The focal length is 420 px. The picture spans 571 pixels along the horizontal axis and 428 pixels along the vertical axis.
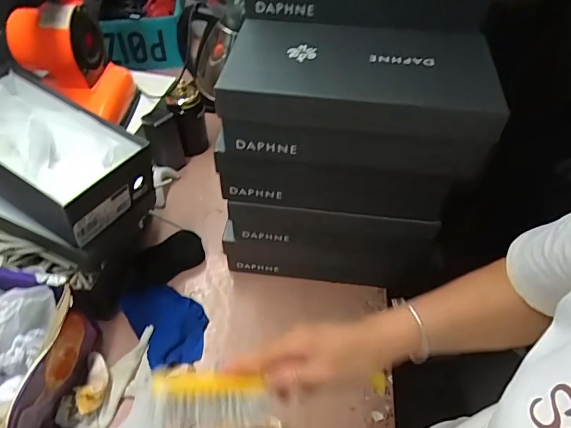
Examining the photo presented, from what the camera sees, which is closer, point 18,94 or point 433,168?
point 433,168

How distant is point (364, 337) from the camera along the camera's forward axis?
381mm

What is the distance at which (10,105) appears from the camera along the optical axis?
64.8 centimetres

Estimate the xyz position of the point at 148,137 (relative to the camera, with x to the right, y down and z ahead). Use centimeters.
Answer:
(-28.0, -15.6, 84.8)

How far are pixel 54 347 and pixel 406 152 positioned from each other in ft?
1.663

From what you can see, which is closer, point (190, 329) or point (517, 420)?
point (517, 420)

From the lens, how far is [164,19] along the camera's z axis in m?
1.001

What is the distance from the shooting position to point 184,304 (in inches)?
26.46

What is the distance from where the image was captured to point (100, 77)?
0.775m

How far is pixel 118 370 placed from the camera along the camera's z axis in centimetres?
61.1

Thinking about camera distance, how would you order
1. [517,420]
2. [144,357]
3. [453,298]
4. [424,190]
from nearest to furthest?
[517,420], [453,298], [424,190], [144,357]

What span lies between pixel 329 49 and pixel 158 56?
2.230 feet

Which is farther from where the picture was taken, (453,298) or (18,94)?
(18,94)

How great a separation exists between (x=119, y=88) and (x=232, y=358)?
1.823ft

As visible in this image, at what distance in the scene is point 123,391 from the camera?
59.4cm

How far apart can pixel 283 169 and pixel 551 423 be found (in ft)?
1.225

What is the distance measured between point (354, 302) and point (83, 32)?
655 millimetres

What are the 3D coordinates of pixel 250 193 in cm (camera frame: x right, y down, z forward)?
(-4.8, -2.8, 57.7)

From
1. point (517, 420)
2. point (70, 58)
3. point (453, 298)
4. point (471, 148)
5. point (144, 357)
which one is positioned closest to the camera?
point (517, 420)

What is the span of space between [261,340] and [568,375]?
1.602 ft

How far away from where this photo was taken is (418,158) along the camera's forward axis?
0.491m

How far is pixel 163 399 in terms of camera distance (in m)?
0.326

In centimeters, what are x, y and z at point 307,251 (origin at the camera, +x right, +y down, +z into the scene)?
(3.5, 5.9, 66.9)
